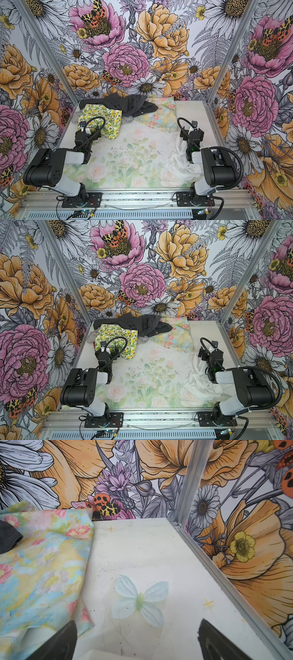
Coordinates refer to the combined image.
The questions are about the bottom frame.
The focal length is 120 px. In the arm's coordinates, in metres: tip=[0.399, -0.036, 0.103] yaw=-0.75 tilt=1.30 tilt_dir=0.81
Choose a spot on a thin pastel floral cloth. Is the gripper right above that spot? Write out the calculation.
Thin pastel floral cloth: at (22, 577)
Going straight down, the gripper lands at: (133, 657)
Error right in the image: about -0.209 m
Error up in the image: about 0.113 m
Image right, in the arm's axes = (cos(yaw), sin(yaw)) = (cos(-0.75), sin(-0.75)) = (0.732, -0.682)
Image up, in the arm's axes = (-sin(yaw), cos(yaw)) = (0.682, 0.732)
Move = error right * image right + error up * image up = -0.209 * (0.732, -0.682) + 0.113 * (0.682, 0.732) = (-0.076, 0.225) m
Goal = tip + move = (0.399, -0.036) + (-0.076, 0.225) = (0.323, 0.189) m
Distance to move = sqrt((-0.076)^2 + 0.225^2) = 0.237 m
Lined up (within 0.02 m)? 0.237 >= 0.02, so no
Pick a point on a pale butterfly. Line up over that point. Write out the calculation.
Pale butterfly: at (138, 601)
Going straight down, the gripper lands at: (133, 657)
Error right in the image: about 0.008 m
Error up in the image: about 0.073 m
Image right, in the arm's axes = (cos(yaw), sin(yaw)) = (cos(-0.75), sin(-0.75)) = (0.732, -0.682)
Image up, in the arm's axes = (-sin(yaw), cos(yaw)) = (0.682, 0.732)
Move = error right * image right + error up * image up = 0.008 * (0.732, -0.682) + 0.073 * (0.682, 0.732) = (0.056, 0.048) m
Goal = tip + move = (0.399, -0.036) + (0.056, 0.048) = (0.455, 0.012) m
Distance to move = sqrt(0.056^2 + 0.048^2) = 0.074 m
Lined up before moving (within 0.02 m)? 0.074 >= 0.02, so no
